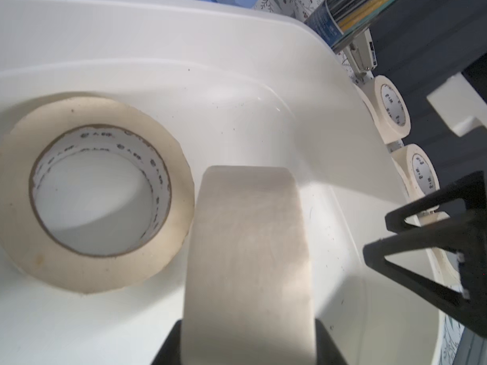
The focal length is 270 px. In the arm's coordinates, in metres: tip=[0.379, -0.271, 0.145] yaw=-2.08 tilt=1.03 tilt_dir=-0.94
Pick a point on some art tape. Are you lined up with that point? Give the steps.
Art tape: pixel (249, 344)
Spot straight below the gripper: (245, 331)
Offset right in the image ≈ -0.018 m
Offset up in the image ≈ -0.001 m
Image right, in the arm's axes = (cos(yaw), sin(yaw)) = (cos(-2.08), sin(-2.08)) = (-0.487, -0.873)
Image up, in the arm's axes = (-sin(yaw), cos(yaw)) = (0.873, -0.487)
Move = offset right * image right + offset up * image up = -0.018 * (-0.487, -0.873) + (-0.001) * (0.873, -0.487) = (0.008, 0.016) m
New position = tip + move = (0.379, -0.271) + (0.008, 0.016) = (0.387, -0.255) m
Length of the move = sqrt(0.008^2 + 0.016^2) = 0.018 m
Lined up (within 0.02 m)? 0.018 < 0.02, so yes
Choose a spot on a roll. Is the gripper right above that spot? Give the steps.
Roll: pixel (71, 126)
Spot straight below the gripper: (245, 331)
Offset right in the image ≈ -0.071 m
Offset up in the image ≈ 0.103 m
Image right, in the arm's axes = (cos(yaw), sin(yaw)) = (cos(-2.08), sin(-2.08)) = (-0.487, -0.873)
Image up, in the arm's axes = (-sin(yaw), cos(yaw)) = (0.873, -0.487)
Move = offset right * image right + offset up * image up = -0.071 * (-0.487, -0.873) + 0.103 * (0.873, -0.487) = (0.124, 0.012) m
New position = tip + move = (0.379, -0.271) + (0.124, 0.012) = (0.503, -0.259) m
Length of the move = sqrt(0.124^2 + 0.012^2) = 0.125 m
Lined up (within 0.02 m)? 0.125 >= 0.02, so no
